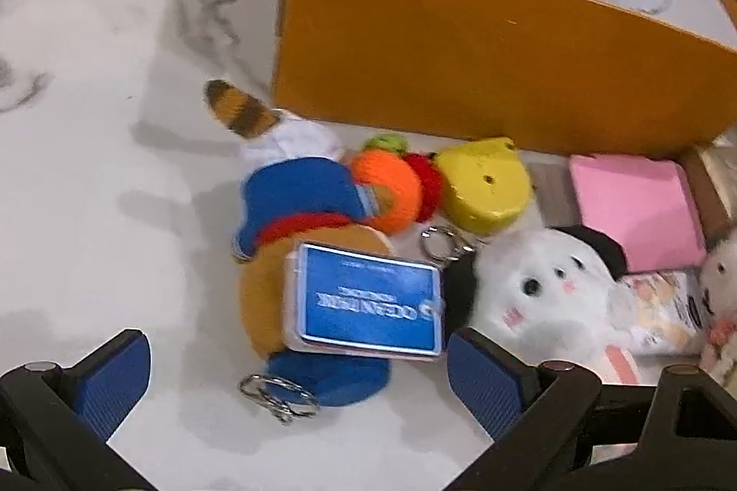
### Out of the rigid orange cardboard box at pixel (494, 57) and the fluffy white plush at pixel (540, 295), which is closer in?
The fluffy white plush is closest.

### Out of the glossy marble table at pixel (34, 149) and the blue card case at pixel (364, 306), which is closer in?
The blue card case is closest.

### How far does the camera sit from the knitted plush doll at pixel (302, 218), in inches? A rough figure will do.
Looks like 8 in.

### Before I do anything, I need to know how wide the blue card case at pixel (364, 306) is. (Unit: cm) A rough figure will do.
Somewhere near 3 cm.

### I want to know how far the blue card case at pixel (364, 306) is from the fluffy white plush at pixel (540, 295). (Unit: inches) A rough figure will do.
Just about 3 in.

